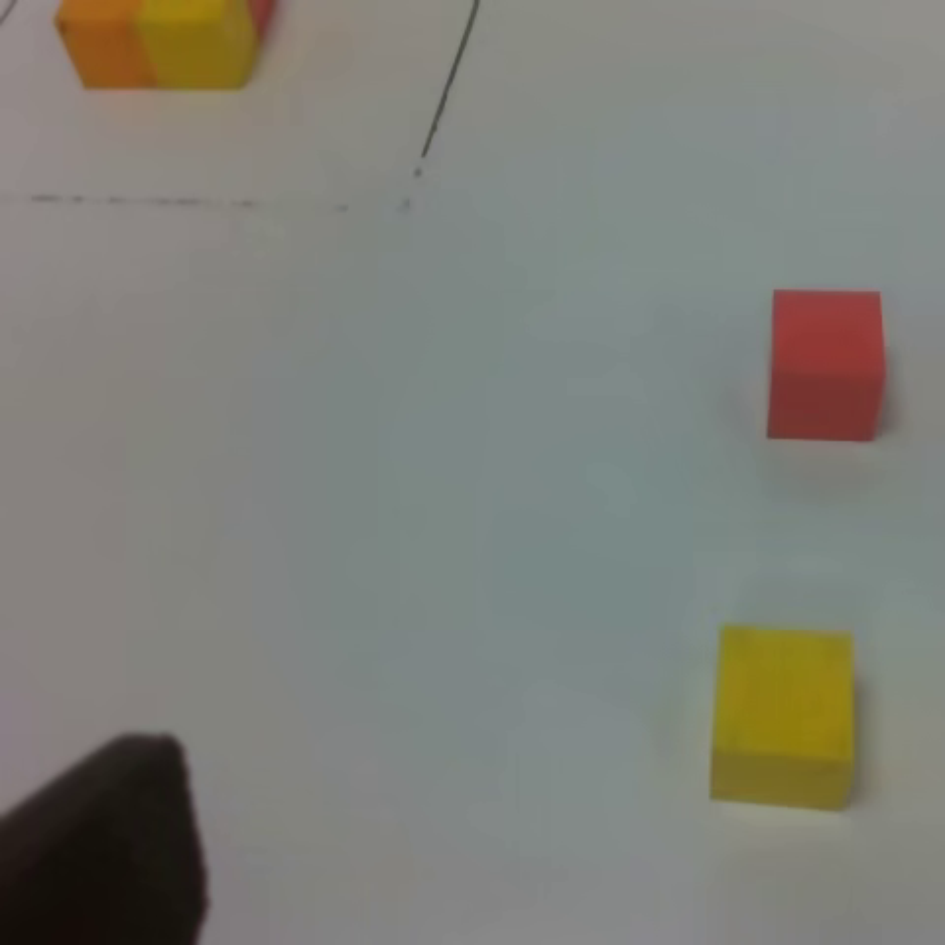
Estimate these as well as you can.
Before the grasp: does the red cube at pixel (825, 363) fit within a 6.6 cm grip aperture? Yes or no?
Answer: Yes.
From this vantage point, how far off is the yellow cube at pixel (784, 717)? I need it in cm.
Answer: About 34.5 cm.
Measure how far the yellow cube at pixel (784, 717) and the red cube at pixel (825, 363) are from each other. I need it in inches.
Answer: Approximately 5.5 in.
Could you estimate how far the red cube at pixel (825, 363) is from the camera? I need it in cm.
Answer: Depth: 42.8 cm.
